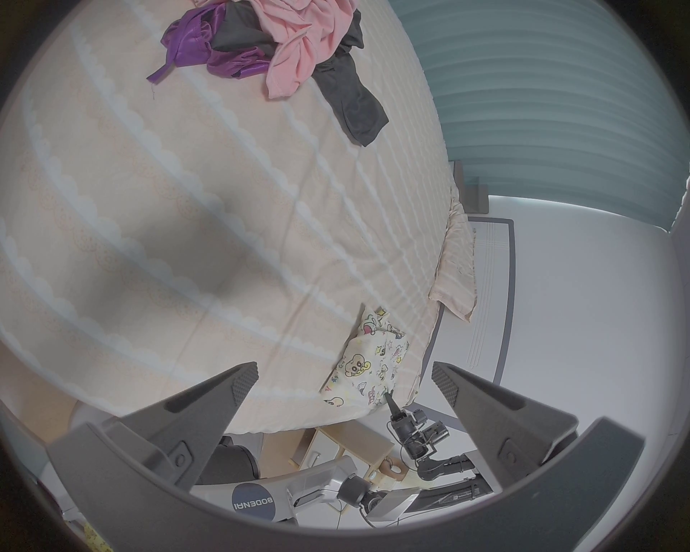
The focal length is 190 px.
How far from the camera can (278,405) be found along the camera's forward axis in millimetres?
234

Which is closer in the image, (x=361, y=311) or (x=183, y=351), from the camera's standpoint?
(x=183, y=351)

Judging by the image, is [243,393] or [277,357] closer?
[243,393]

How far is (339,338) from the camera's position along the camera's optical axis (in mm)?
327

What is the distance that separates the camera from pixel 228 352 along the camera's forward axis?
175 millimetres

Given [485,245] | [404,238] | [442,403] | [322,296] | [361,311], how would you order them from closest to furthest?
[322,296]
[361,311]
[404,238]
[442,403]
[485,245]

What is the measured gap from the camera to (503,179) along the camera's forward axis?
1.154 metres

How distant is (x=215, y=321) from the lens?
0.163 m

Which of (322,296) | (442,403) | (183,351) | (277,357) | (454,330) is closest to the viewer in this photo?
(183,351)

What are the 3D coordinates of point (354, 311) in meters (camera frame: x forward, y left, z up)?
(0.355, -0.020, -0.068)

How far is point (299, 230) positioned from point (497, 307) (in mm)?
1223

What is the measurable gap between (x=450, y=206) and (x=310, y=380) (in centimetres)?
113.8

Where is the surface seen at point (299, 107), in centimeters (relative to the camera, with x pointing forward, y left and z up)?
(19.0, 5.8, 22.3)

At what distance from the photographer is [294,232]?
0.737 ft

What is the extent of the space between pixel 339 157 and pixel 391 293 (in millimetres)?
338

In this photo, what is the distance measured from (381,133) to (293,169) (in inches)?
10.58

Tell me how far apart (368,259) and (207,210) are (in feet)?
0.926

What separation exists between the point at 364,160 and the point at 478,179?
1652 millimetres

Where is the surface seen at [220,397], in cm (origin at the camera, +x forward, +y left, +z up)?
(6.1, 5.2, -5.1)

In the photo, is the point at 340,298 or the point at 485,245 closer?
the point at 340,298

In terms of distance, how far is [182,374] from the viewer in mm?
135

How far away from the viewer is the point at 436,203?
0.743 metres

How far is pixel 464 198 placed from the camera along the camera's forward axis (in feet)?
4.503
